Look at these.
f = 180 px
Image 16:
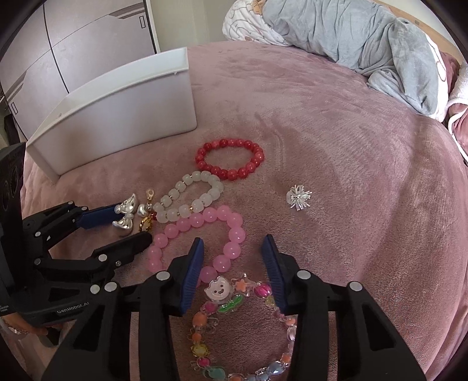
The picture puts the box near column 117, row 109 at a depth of 0.17 m.
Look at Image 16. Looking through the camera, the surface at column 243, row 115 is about 0.24 m away.
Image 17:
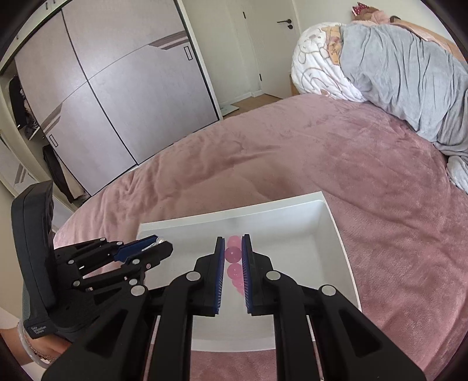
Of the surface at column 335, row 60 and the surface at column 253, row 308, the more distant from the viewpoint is the surface at column 335, row 60.
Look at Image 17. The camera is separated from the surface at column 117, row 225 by 0.40 m.
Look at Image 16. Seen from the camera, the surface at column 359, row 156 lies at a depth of 0.16 m.
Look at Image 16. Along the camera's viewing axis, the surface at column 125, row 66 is 0.23 m out.
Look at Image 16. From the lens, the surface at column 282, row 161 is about 0.17 m away.
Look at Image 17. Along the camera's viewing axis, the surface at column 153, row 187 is 0.44 m out.
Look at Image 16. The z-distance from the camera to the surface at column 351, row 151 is 0.17 m.
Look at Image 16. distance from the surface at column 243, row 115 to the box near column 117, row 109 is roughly 0.17 m
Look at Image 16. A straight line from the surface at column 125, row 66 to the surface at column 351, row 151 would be 0.40 m long.
